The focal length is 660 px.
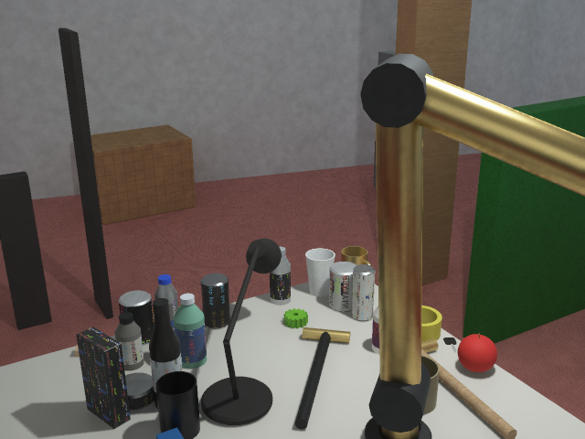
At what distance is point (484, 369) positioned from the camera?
1.40m

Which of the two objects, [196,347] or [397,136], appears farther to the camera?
[196,347]

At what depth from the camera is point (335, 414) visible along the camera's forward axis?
4.255 ft

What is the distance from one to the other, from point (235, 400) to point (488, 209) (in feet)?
4.90

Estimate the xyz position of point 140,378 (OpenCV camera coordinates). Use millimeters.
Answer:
(-313, 326, 1356)

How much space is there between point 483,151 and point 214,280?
0.82 meters

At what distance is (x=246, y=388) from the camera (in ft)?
4.43

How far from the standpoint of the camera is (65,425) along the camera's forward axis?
1.27 meters

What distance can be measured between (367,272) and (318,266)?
0.17 metres

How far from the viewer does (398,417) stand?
1126 millimetres

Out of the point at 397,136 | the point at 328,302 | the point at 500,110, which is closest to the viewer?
the point at 500,110

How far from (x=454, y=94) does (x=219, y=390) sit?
769 mm

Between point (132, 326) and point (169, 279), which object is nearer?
point (132, 326)

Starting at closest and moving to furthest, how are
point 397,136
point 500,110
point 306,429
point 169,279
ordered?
point 500,110 < point 397,136 < point 306,429 < point 169,279

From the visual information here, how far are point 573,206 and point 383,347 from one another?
1.86m

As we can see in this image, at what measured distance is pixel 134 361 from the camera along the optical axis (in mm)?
1436

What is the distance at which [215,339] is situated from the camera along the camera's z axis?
155.4 centimetres

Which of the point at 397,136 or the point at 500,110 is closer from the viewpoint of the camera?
the point at 500,110

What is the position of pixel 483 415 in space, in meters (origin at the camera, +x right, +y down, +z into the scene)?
(0.368, 0.377, 1.266)

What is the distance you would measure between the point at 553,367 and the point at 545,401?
4.355ft

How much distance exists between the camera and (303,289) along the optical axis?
178.5 centimetres

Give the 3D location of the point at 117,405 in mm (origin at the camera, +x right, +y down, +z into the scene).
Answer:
(-333, 354, 1253)

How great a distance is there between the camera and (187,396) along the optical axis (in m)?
1.20
